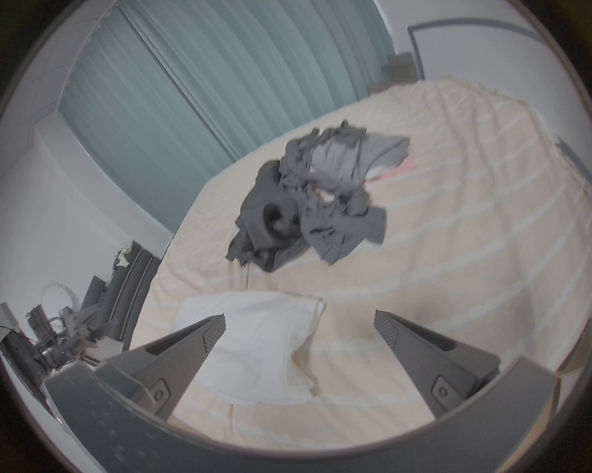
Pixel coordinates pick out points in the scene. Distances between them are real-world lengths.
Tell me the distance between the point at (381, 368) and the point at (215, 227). Approximately 0.67 meters.
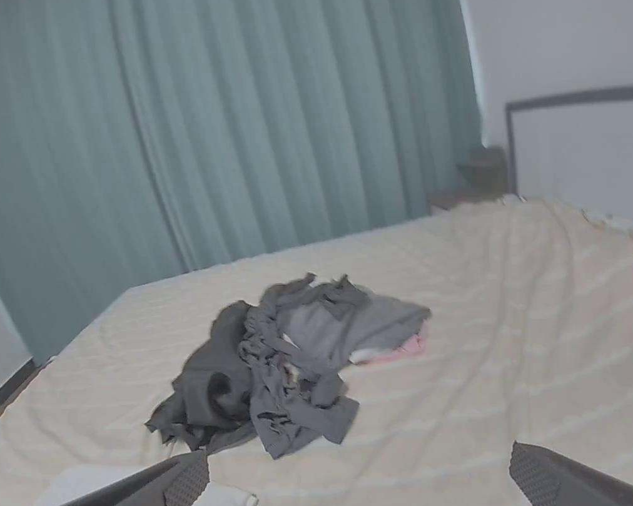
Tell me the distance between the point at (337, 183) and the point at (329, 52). Approximately 0.67 meters.
